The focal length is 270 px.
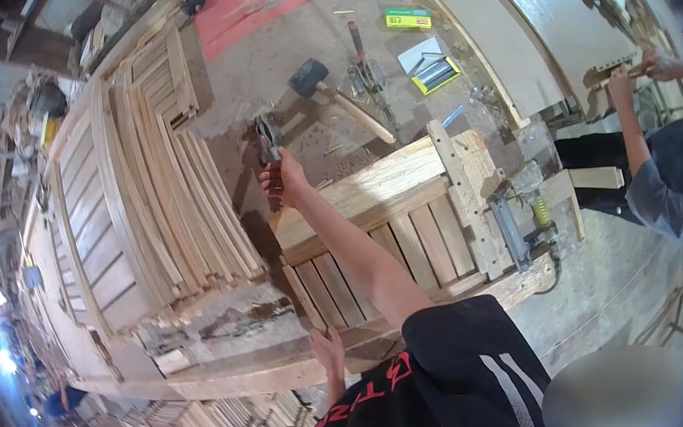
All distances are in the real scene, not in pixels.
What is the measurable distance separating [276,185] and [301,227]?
0.410 ft

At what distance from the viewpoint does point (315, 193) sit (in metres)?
0.460

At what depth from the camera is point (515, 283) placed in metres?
0.557

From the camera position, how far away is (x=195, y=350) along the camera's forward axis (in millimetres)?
760

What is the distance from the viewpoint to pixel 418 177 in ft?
1.895

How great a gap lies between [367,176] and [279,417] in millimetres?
1489

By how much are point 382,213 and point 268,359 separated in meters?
0.574

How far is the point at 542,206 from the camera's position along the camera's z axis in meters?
0.505

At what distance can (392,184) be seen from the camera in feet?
1.928

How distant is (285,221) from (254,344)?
1.376ft

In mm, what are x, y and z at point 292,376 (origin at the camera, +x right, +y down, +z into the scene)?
(-144, 476, 664)

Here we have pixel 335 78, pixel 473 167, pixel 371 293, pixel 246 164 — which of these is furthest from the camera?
pixel 246 164

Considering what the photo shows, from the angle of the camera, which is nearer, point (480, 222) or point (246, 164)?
point (480, 222)

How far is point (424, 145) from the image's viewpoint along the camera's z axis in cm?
57.2

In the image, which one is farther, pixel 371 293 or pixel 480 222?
pixel 480 222

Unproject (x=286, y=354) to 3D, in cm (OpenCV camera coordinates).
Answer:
(-16.6, 42.5, 71.2)

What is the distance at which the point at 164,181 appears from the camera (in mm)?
398

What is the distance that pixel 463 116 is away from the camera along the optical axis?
58.5 centimetres

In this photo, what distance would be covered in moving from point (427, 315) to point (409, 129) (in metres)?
0.458

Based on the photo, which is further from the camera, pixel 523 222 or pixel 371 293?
pixel 523 222

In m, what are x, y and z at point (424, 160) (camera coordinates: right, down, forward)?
(0.187, -0.119, 0.574)

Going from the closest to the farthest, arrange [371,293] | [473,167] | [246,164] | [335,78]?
[371,293] < [473,167] < [335,78] < [246,164]

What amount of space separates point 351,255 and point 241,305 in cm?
49.9
